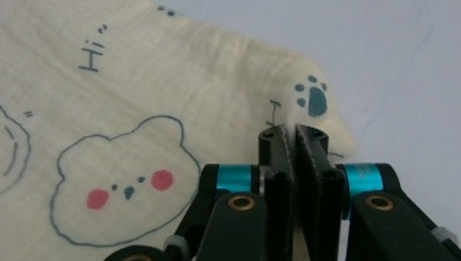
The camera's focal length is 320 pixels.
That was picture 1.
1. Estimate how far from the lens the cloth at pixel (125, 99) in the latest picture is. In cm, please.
14.6 centimeters.
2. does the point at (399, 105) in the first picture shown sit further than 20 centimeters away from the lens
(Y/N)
N.
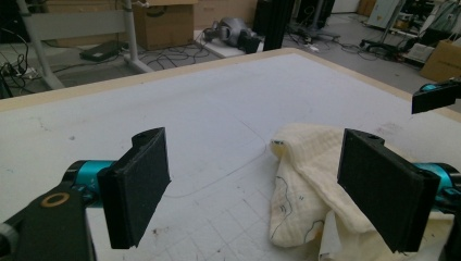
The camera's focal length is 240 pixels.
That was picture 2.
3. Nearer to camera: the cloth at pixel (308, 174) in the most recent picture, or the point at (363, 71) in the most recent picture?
The cloth at pixel (308, 174) in the most recent picture.
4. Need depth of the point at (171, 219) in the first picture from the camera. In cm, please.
11.8 centimeters.
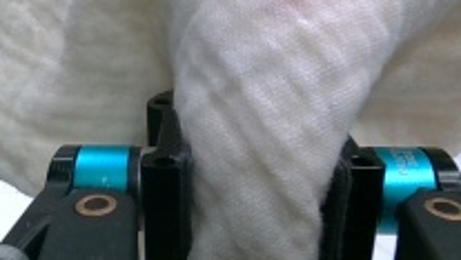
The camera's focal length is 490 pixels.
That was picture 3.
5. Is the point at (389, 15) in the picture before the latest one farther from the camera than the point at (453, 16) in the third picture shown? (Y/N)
Y.
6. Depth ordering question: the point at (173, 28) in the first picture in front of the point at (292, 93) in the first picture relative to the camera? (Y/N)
N.
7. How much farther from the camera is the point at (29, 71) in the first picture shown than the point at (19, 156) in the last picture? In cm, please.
3.2 centimeters.
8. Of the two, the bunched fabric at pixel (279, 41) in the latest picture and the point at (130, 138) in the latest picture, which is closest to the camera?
The bunched fabric at pixel (279, 41) in the latest picture.
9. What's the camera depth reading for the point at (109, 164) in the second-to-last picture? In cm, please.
7.8 centimeters.
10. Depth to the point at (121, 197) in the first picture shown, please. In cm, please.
12.3 centimeters.
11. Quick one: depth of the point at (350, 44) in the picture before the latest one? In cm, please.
320.4 centimeters.
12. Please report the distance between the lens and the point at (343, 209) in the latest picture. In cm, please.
7.8 centimeters.
